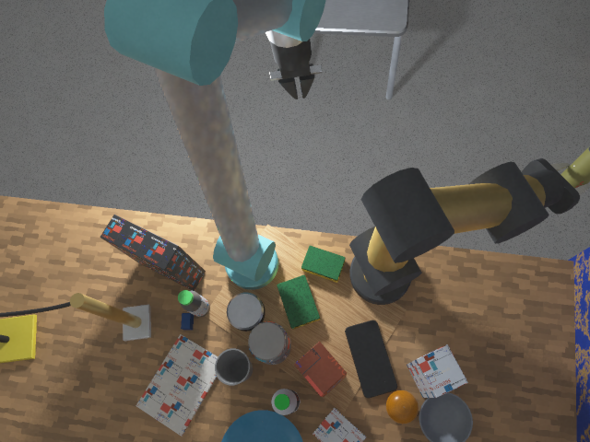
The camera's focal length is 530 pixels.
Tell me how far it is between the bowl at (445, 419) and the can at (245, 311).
48.6 cm.
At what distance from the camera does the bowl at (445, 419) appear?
111.6 cm.
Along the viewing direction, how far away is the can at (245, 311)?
119.2 cm.
